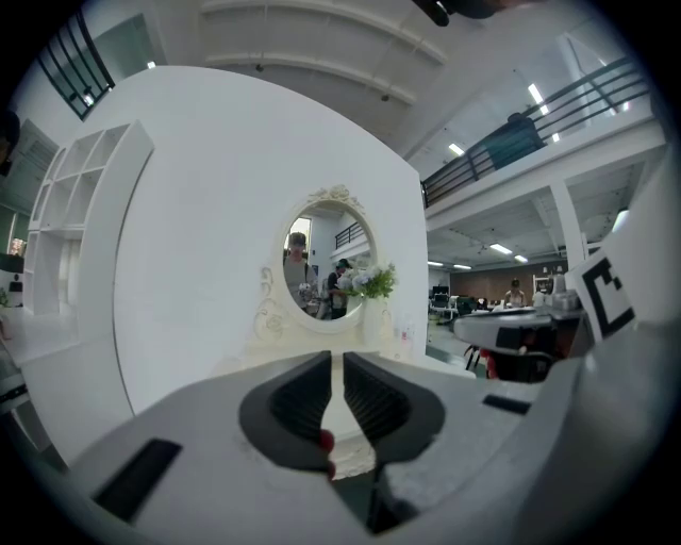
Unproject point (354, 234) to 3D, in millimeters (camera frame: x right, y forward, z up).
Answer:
(81, 794, 201)

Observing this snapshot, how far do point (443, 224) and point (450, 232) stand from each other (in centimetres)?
70.2

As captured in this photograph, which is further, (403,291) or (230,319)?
(403,291)

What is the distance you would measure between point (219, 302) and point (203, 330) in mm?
135

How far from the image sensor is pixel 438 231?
3.05 meters

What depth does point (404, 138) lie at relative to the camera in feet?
11.18

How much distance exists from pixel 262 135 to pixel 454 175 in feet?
11.59

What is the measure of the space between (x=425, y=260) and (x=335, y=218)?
638 mm

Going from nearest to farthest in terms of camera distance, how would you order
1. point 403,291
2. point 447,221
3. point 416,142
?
1. point 403,291
2. point 447,221
3. point 416,142

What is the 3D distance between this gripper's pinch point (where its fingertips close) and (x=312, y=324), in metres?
0.59

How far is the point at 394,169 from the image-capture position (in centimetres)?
92.1

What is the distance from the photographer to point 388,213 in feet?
2.81

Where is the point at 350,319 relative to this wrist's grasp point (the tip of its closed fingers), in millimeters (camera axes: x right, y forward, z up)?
(46, 605, -155)

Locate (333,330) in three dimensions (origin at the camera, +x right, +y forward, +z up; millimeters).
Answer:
(-23, 688, -249)

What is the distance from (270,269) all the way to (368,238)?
491mm

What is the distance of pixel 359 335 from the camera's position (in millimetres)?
694

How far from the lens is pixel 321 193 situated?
69.8cm

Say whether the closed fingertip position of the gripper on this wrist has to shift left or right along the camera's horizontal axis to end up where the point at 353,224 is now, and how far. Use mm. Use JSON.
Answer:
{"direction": "right", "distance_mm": 69}

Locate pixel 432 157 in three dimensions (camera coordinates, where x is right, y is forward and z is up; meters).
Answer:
(2.789, 3.742, 3.501)

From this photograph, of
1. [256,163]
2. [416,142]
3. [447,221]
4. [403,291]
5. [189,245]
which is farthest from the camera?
[416,142]

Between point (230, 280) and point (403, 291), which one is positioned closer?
point (230, 280)

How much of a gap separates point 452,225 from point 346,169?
9.398ft

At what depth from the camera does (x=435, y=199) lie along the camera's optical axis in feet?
9.69

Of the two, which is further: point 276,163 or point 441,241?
point 441,241

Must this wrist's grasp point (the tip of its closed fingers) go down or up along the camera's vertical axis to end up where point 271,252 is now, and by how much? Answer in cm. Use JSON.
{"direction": "up", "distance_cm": 14.2}

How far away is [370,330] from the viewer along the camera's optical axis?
677mm

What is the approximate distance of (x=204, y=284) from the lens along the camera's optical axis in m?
0.52
